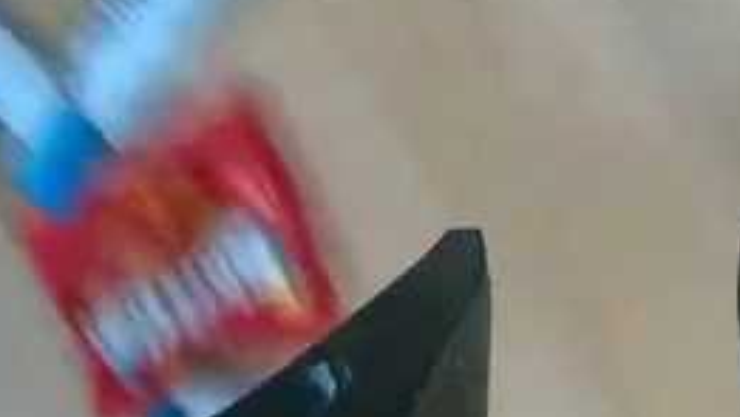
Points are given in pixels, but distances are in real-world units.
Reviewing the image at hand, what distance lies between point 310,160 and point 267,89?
22mm

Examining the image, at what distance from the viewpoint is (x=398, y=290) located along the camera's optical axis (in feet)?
0.293

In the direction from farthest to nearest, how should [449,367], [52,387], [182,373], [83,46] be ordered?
[52,387] → [83,46] → [182,373] → [449,367]

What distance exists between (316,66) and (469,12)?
0.146 ft

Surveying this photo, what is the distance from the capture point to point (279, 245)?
0.792 ft

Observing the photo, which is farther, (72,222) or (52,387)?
(52,387)

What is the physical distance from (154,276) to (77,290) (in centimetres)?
2.7

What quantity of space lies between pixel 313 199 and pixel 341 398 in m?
0.181

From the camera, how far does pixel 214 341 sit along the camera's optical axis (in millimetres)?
246

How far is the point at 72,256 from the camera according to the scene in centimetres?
26.9

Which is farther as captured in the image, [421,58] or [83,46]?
[83,46]

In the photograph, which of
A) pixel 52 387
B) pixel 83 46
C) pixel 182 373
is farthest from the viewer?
pixel 52 387

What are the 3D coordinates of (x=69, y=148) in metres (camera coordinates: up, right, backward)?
(0.017, -0.079, -0.269)

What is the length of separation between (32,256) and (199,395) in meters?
0.073

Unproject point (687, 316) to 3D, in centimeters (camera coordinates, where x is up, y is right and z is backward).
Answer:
(-2.5, 7.3, -20.8)

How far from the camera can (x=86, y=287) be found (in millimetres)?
266

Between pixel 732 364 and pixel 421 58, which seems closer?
pixel 732 364

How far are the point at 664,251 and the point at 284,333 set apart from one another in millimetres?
95

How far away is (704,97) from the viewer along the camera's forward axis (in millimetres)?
199

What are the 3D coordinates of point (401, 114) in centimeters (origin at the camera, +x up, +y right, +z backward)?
(2.4, 0.8, -23.5)

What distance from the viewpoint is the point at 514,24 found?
0.714 feet

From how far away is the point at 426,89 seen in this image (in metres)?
0.231

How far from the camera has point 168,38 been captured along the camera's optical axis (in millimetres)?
261
